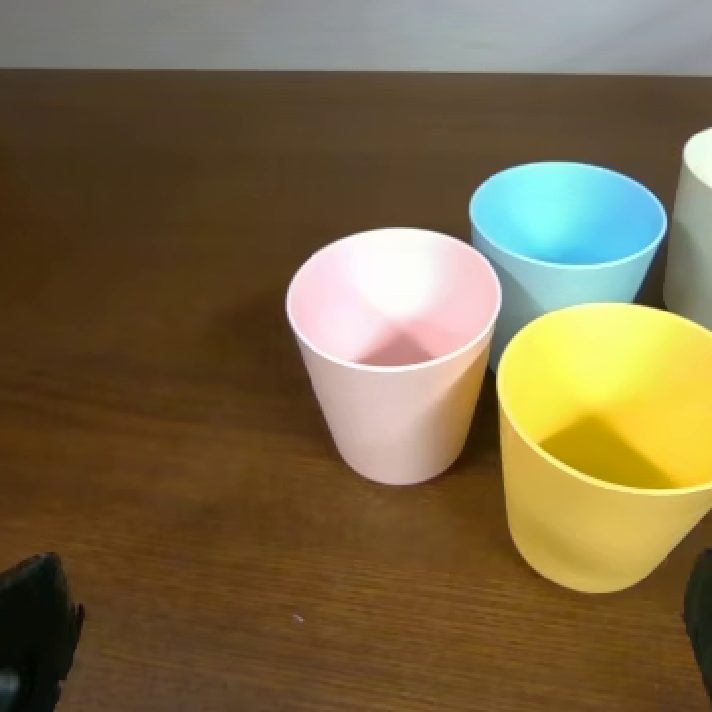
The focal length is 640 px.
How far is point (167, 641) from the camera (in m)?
0.23
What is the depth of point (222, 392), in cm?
31.3
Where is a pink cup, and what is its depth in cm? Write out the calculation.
Pixel: (392, 299)
Edge pixels: (352, 464), (411, 230)
Span in pixels = √((411 − 352)² + (464 − 230)²) = 241 px
True span ≈ 9.6 cm
Depth = focal length × true span ÷ span in pixels = 640 × 9.6 ÷ 241 = 25.5 cm
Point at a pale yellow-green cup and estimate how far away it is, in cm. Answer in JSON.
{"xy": [633, 398], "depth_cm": 23.2}
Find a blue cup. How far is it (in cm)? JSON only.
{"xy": [568, 218], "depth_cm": 29.3}
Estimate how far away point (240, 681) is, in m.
0.22
